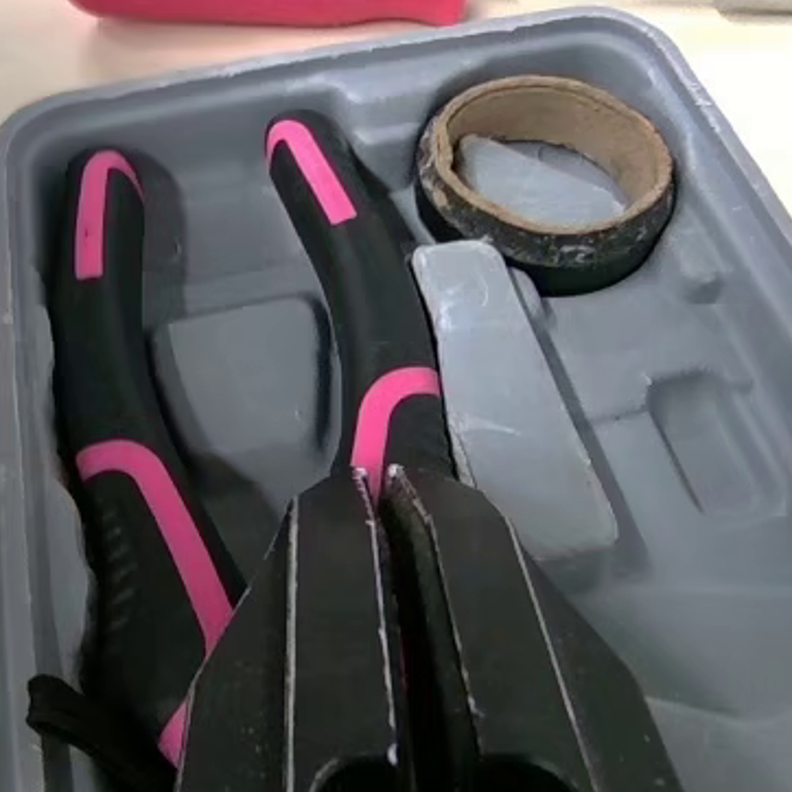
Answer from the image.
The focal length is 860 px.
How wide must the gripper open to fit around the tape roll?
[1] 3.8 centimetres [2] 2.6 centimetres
1
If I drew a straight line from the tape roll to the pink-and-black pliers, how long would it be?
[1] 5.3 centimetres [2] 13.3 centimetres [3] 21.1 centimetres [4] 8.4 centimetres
4
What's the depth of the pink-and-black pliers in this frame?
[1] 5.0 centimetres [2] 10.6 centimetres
2
